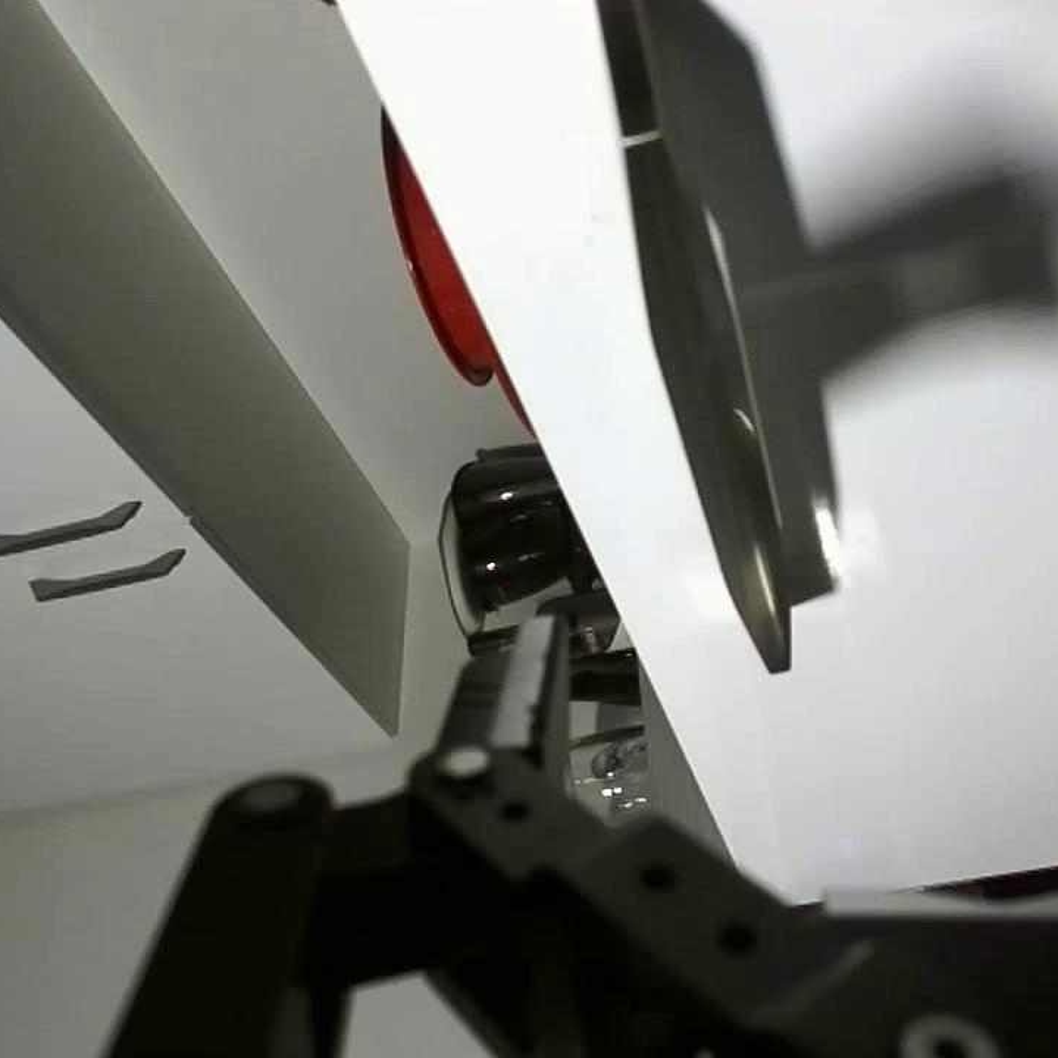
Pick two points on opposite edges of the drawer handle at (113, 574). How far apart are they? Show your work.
True size ≈ 15.6 cm
Endpoints: (33, 592), (179, 560)
Apparent size = sqrt((179 - 33)^2 + (592 - 560)^2) = 149 px
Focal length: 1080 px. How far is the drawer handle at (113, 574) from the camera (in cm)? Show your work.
Depth = focal length * true size / apparent size = 1080 * 15.6 / 149 = 113.1 cm
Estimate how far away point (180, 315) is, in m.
1.06
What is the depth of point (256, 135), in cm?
102.1
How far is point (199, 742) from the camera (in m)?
1.40
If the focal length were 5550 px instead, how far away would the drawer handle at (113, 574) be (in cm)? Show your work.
Depth = focal length * true size / apparent size = 5550 * 15.6 / 149 = 581.1 cm
